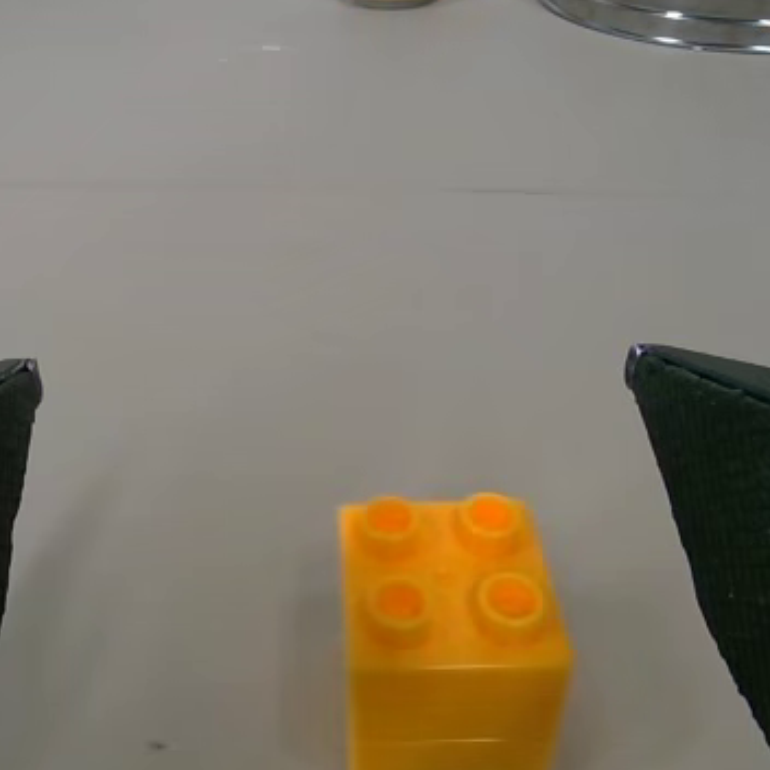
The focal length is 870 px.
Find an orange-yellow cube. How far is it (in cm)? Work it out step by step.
Pixel: (460, 657)
Opposite edges: (347, 653), (567, 643)
Size in pixels = √((567 − 347)² + (653 − 643)²) = 220 px
Real size ≈ 3.1 cm
Distance from the camera = focal length × real size ÷ size in pixels = 870 × 3.1 ÷ 220 = 12.3 cm
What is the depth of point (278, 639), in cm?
16.0
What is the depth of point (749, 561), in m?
0.078
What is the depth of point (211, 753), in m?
0.145
